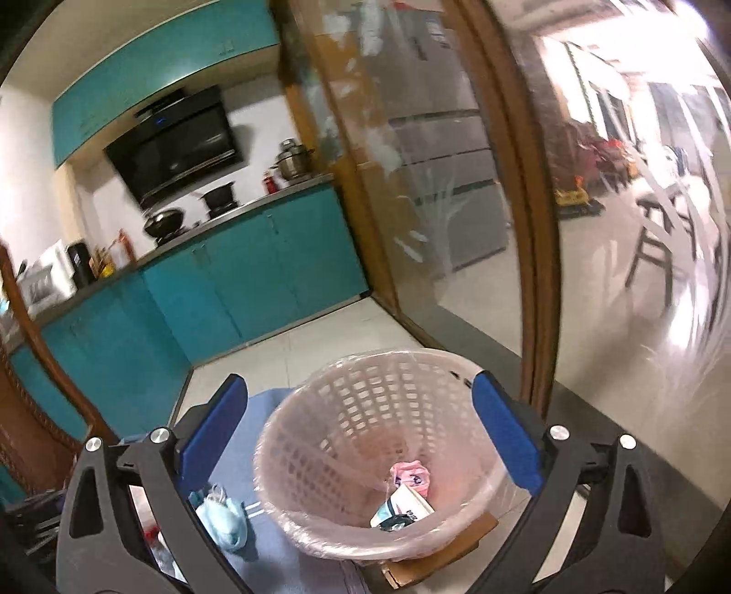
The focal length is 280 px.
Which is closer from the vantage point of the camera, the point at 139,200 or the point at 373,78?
the point at 373,78

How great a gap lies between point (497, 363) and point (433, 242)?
37.3 cm

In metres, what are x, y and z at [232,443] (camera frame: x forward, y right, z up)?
(0.354, -0.196, -0.224)

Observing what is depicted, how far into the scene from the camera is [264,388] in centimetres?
121.2

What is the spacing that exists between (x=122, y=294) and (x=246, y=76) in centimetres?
168.8

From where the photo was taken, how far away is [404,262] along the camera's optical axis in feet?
3.44

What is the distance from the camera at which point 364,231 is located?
1391 mm

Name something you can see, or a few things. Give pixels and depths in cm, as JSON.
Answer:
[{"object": "pink basket", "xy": [378, 462], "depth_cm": 42.6}]

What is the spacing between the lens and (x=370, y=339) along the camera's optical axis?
1347mm

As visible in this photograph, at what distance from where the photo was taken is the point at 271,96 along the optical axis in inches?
64.23

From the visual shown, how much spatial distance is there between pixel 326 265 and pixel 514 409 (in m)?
1.59

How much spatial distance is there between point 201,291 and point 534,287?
1.59 metres

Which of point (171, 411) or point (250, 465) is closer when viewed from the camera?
point (250, 465)

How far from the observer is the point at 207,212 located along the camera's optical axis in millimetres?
1625

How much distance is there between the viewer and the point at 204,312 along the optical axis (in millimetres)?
1480

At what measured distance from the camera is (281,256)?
1.53 m

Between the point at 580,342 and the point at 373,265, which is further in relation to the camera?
the point at 373,265

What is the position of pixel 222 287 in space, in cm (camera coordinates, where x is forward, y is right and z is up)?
(147.4, -79.9, 5.7)
